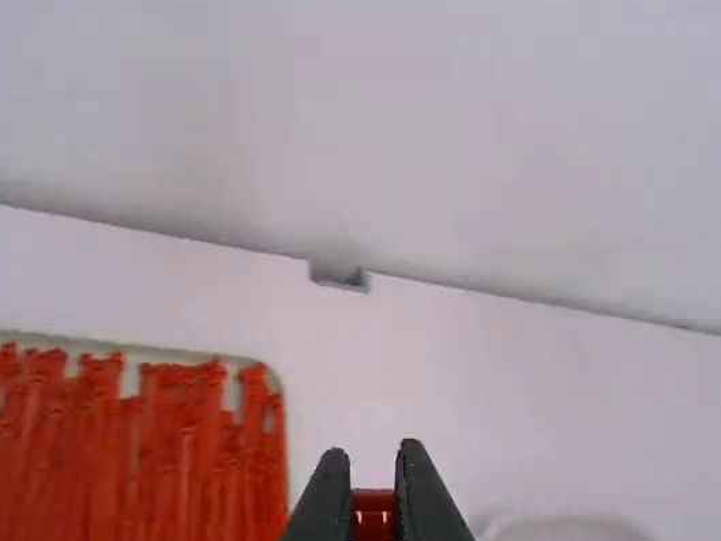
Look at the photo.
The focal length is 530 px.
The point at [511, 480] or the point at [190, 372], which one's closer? The point at [190, 372] is closer.
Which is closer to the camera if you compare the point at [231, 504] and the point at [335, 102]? Going with the point at [231, 504].
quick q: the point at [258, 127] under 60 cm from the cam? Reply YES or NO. YES
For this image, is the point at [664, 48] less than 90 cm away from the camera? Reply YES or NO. YES
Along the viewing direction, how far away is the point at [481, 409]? That's 50.8 cm.
